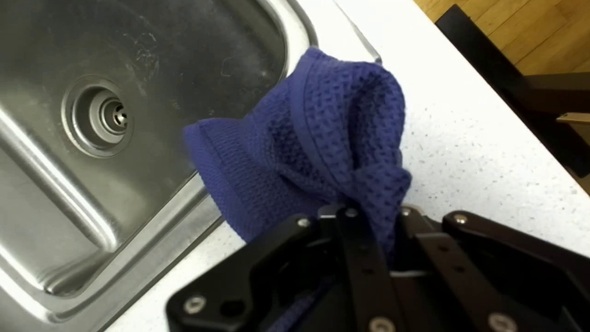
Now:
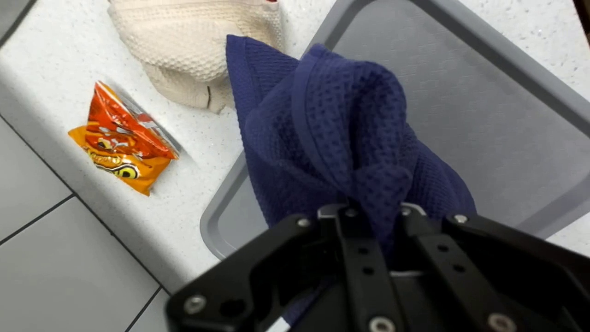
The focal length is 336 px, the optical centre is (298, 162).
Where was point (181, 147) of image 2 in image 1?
out of view
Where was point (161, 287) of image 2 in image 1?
out of view
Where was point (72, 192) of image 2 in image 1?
out of view
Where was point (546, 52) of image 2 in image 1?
out of view
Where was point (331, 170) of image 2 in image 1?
moved
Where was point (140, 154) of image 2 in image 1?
out of view
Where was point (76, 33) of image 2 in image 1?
out of view
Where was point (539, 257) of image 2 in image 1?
on the gripper
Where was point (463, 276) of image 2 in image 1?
on the gripper
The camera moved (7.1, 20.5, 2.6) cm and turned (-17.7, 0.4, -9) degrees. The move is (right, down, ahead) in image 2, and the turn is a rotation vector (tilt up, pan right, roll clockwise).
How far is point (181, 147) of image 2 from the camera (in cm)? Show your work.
Match in image 1: out of view, so can't triangulate
Depth by eye ≈ 42.6 cm
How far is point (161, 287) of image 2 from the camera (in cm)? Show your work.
Match in image 1: out of view, so can't triangulate
Depth by eye ≈ 56.8 cm
